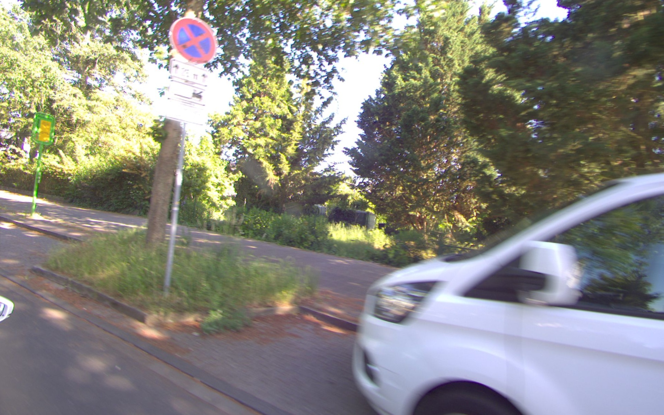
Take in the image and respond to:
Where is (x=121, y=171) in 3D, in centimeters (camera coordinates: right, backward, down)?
(-952, -1532, -195)

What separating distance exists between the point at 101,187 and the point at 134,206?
2.54 metres

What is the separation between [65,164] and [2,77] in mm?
4992

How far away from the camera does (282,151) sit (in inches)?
810

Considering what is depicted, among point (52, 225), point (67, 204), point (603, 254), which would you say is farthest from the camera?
point (67, 204)

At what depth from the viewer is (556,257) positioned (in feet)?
5.47

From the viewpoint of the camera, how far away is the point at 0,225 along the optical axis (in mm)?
10039

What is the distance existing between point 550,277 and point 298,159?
21026mm

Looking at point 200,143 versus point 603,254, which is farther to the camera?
point 200,143

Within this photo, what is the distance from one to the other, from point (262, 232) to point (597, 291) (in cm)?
1263

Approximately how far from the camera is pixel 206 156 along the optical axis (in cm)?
1921

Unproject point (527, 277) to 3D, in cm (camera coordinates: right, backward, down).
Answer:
(96, -169, 29)

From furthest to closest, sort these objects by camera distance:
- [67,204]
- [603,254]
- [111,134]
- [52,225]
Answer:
[111,134] > [67,204] > [52,225] > [603,254]

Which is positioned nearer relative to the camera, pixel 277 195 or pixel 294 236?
pixel 294 236

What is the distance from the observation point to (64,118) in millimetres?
22505

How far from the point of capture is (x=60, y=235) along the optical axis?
8.62 metres

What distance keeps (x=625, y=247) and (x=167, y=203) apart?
6.10m

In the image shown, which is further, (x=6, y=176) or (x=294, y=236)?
(x=6, y=176)

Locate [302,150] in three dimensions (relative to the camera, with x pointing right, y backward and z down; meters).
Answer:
(-1.93, -21.09, -3.95)

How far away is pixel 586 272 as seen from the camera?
5.58ft

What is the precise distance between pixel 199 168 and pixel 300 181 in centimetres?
612

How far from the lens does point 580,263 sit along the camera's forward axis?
1693 millimetres

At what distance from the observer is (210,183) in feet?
55.7
